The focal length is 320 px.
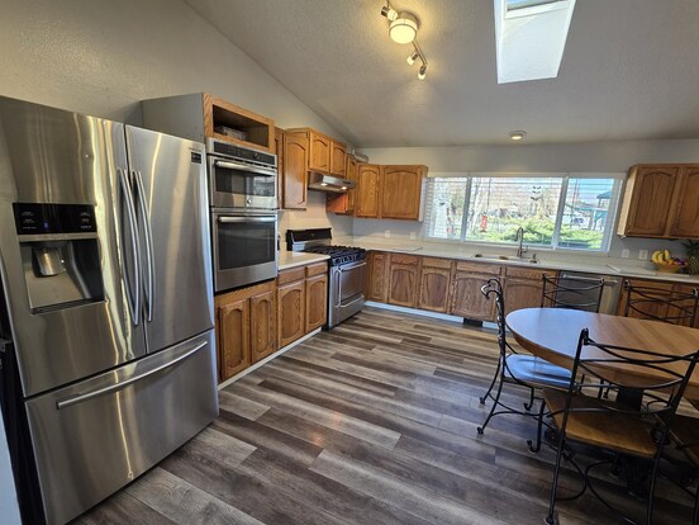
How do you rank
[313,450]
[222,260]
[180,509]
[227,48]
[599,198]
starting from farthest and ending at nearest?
[599,198] → [227,48] → [222,260] → [313,450] → [180,509]

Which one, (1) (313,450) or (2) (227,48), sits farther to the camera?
(2) (227,48)

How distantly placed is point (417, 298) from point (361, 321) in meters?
0.89

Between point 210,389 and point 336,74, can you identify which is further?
point 336,74

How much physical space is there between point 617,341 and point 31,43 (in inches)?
145

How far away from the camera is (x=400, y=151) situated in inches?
199

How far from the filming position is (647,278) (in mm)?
3265

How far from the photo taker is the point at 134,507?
5.11ft

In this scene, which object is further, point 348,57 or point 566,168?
point 566,168

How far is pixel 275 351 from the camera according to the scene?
3073mm

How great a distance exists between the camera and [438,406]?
239cm

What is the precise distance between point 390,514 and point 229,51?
376 centimetres

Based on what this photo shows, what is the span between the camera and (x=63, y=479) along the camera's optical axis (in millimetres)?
1423

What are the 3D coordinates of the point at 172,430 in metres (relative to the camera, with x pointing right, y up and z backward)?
(-1.02, -0.98, -1.86)

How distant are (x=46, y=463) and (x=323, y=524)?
3.98ft

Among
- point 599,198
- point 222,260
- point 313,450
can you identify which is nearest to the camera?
point 313,450

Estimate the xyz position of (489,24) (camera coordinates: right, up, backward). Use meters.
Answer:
(1.12, 1.88, -2.57)

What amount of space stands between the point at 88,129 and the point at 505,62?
136 inches

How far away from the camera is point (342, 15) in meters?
2.73

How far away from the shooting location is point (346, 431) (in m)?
2.09

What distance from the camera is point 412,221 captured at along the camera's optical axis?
5025mm

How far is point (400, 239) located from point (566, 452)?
368 cm

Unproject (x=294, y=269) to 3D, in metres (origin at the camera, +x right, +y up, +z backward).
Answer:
(-0.53, -0.08, -3.21)
